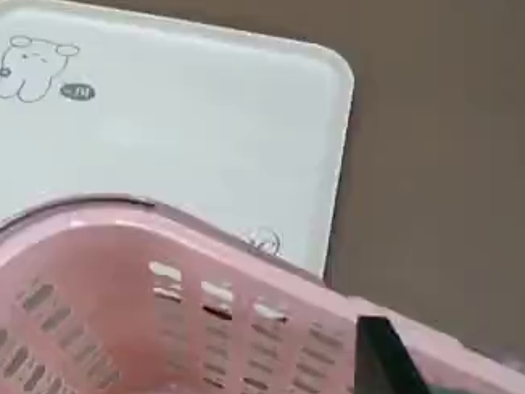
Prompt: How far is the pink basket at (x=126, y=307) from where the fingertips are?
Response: 4.8 in

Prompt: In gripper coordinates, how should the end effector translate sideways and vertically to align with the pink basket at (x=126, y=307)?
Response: left: 1.2 in, down: 1.7 in

